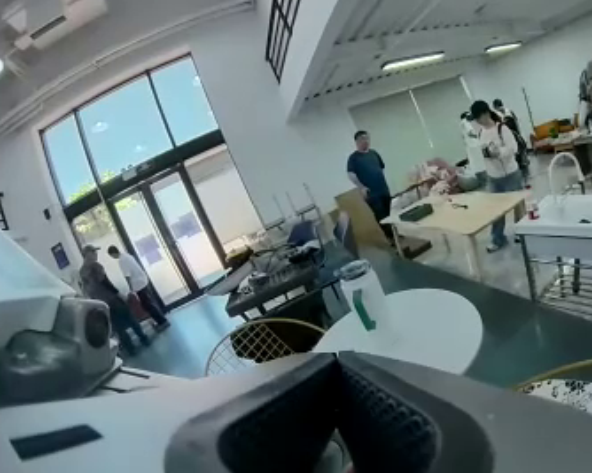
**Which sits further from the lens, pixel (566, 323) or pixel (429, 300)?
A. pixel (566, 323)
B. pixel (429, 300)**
A

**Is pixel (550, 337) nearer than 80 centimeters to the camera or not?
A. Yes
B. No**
B

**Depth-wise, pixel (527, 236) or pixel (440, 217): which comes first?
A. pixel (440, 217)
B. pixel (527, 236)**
B

